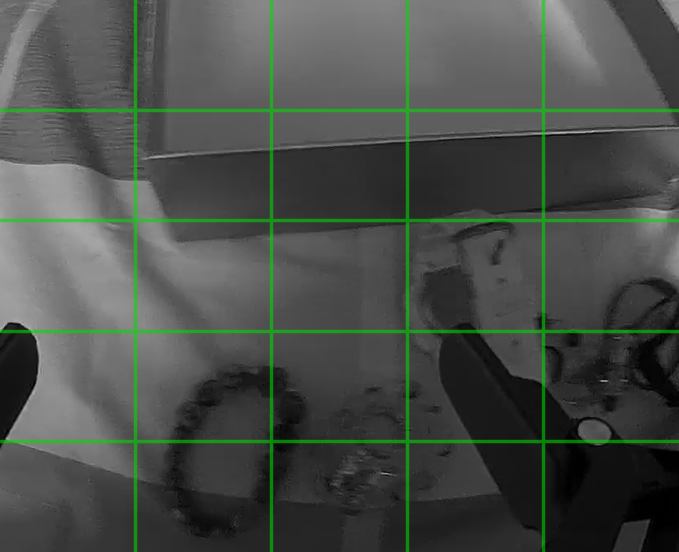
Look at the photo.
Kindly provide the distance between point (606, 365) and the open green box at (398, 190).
Roughly 134 mm in a straight line.

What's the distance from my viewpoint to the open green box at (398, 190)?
Its depth is about 194 mm.

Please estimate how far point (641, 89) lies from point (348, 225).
Best guess: 203 mm.

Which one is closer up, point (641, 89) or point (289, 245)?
Going with point (289, 245).

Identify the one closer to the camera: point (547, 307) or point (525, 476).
Point (525, 476) is closest.

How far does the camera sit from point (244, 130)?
Looks like 225 mm.

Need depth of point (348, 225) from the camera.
Its depth is about 217 mm.

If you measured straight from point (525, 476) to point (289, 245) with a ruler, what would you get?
My estimate is 153 mm.

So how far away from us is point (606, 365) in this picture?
Depth: 212 mm.

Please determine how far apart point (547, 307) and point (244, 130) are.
About 168 mm apart.

